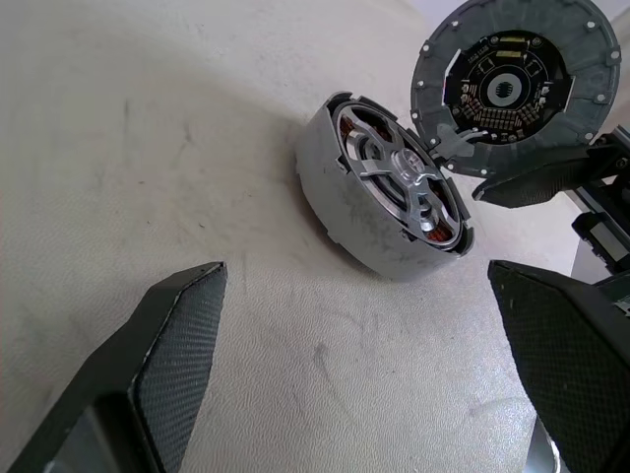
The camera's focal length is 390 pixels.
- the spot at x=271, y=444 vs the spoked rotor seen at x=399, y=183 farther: spoked rotor seen at x=399, y=183
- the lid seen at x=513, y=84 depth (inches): 6.4
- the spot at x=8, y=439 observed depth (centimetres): 6.6
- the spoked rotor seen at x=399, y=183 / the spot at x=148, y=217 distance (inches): 3.6
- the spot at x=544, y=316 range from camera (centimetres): 7.8
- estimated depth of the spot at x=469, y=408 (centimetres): 14.7
